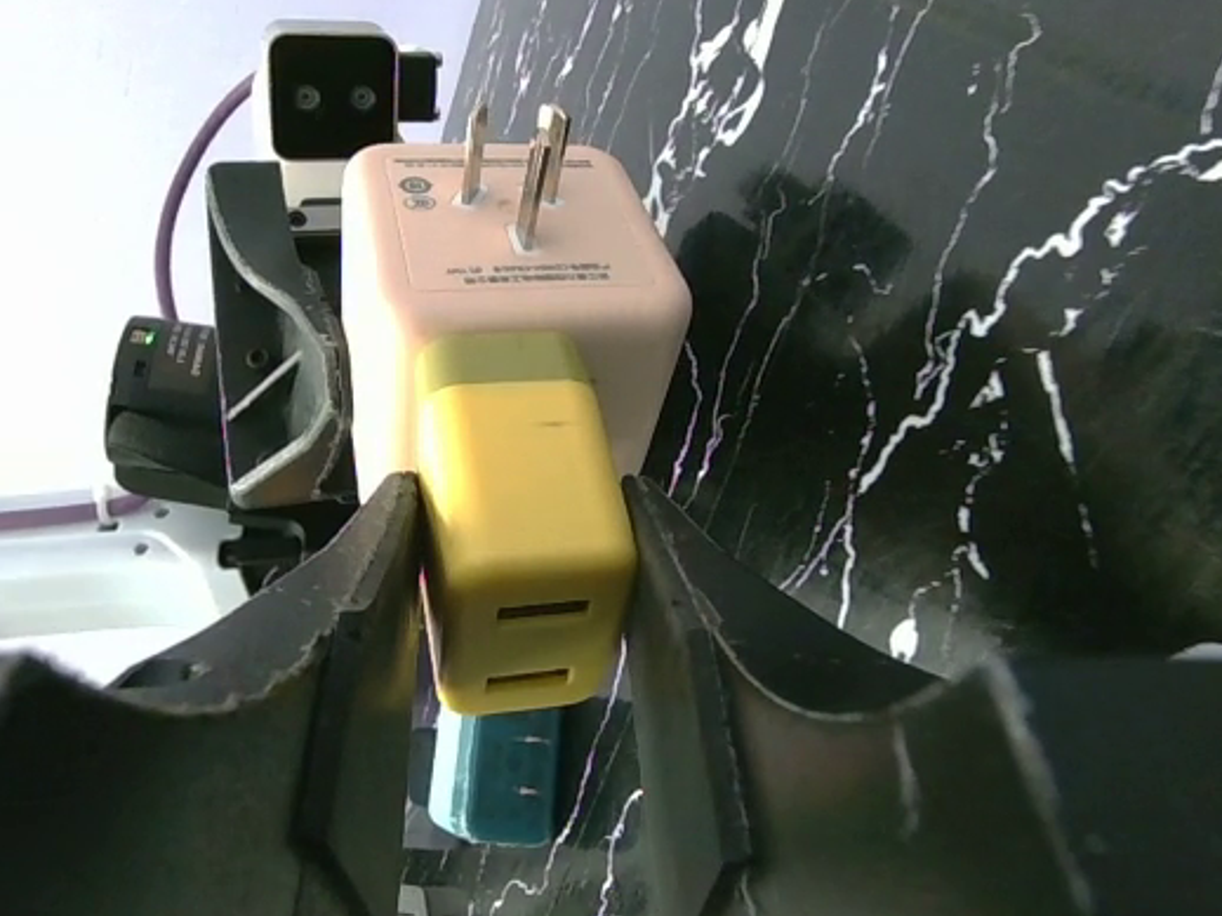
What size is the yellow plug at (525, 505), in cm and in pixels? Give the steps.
Actual size ≈ 5.7 cm
Opposite edges: (516, 332), (536, 706)
Apparent size = √((536 - 516)² + (706 - 332)²) = 375 px
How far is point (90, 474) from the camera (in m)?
0.83
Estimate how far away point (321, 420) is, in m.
0.20
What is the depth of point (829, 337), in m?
0.18
